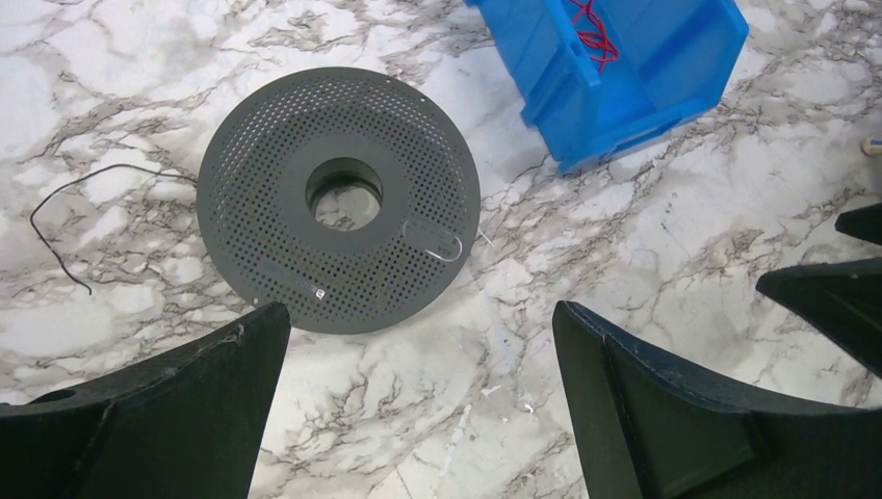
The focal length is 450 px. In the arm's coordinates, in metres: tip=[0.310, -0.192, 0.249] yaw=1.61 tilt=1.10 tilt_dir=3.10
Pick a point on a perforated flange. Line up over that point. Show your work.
Perforated flange: pixel (335, 127)
Where the gripper would land: (388, 339)
Offset right in the image: about -0.046 m
Offset up in the image: about 0.150 m
Image right, in the arm's axes = (cos(yaw), sin(yaw)) = (cos(1.61), sin(1.61)) = (-0.039, 0.999)
Image up, in the arm's axes = (-sin(yaw), cos(yaw)) = (-0.999, -0.039)
Move = offset right * image right + offset up * image up = -0.046 * (-0.039, 0.999) + 0.150 * (-0.999, -0.039) = (-0.148, -0.052) m
New position = tip + move = (0.310, -0.192) + (-0.148, -0.052) = (0.162, -0.244) m
Distance to move = sqrt((-0.148)^2 + (-0.052)^2) = 0.157 m
Lined up to begin with (within 0.02 m)? 0.157 >= 0.02, so no
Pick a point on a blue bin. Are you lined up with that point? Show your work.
Blue bin: pixel (571, 104)
Where the gripper would land: (388, 339)
Offset right in the image: about 0.131 m
Offset up in the image: about 0.174 m
Image right, in the arm's axes = (cos(yaw), sin(yaw)) = (cos(1.61), sin(1.61)) = (-0.039, 0.999)
Image up, in the arm's axes = (-sin(yaw), cos(yaw)) = (-0.999, -0.039)
Move = offset right * image right + offset up * image up = 0.131 * (-0.039, 0.999) + 0.174 * (-0.999, -0.039) = (-0.179, 0.124) m
New position = tip + move = (0.310, -0.192) + (-0.179, 0.124) = (0.131, -0.068) m
Distance to move = sqrt((-0.179)^2 + 0.124^2) = 0.218 m
Lined up (within 0.02 m)? 0.218 >= 0.02, so no
